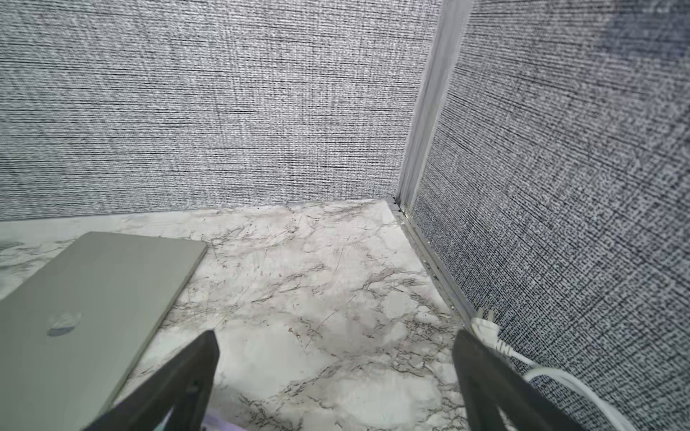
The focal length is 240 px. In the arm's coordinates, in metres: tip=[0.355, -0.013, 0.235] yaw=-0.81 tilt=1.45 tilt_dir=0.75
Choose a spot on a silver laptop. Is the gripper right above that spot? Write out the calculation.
Silver laptop: at (82, 316)
Spot straight below the gripper: below the picture
Gap right in the picture ≈ -0.319 m
Gap up in the picture ≈ 0.135 m
Picture right, in the arm's axes = (cos(yaw), sin(yaw)) = (cos(-0.81), sin(-0.81)) = (0.689, -0.724)
Picture up, in the arm's axes = (-sin(yaw), cos(yaw)) = (0.724, 0.689)
Move = gap right · picture right + gap up · picture up = -0.319 · (0.689, -0.724) + 0.135 · (0.724, 0.689) = (-0.122, 0.324) m
New position = tip + move = (0.355, -0.013) + (-0.122, 0.324) = (0.233, 0.311) m
Length of the move = √((-0.122)² + 0.324²) = 0.346 m
Lined up (within 0.02 m)? 0.346 ≥ 0.02, so no
